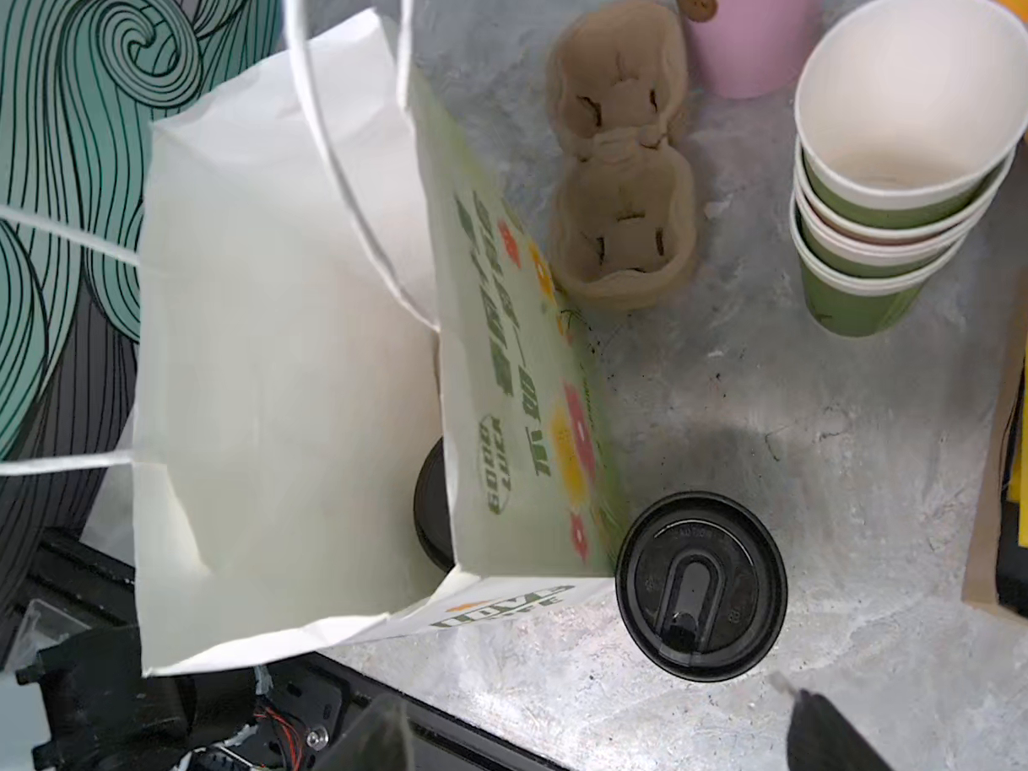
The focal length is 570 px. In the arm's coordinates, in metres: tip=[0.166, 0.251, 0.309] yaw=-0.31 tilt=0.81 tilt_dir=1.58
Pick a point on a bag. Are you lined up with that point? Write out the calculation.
Bag: at (277, 302)
Spot straight below the gripper: (720, 630)
Offset right in the picture ≈ -0.192 m
Offset up in the picture ≈ 0.146 m
Picture right, in the arm's axes = (cos(yaw), sin(yaw)) = (cos(-0.31), sin(-0.31)) = (0.952, -0.305)
Picture up, in the arm's axes = (-sin(yaw), cos(yaw)) = (0.305, 0.952)
Move = offset right * picture right + offset up * picture up = -0.192 * (0.952, -0.305) + 0.146 * (0.305, 0.952) = (-0.138, 0.198) m
New position = tip + move = (0.166, 0.251) + (-0.138, 0.198) = (0.028, 0.449) m
Length of the move = sqrt((-0.138)^2 + 0.198^2) = 0.241 m
Lined up (within 0.02 m)? 0.241 >= 0.02, so no
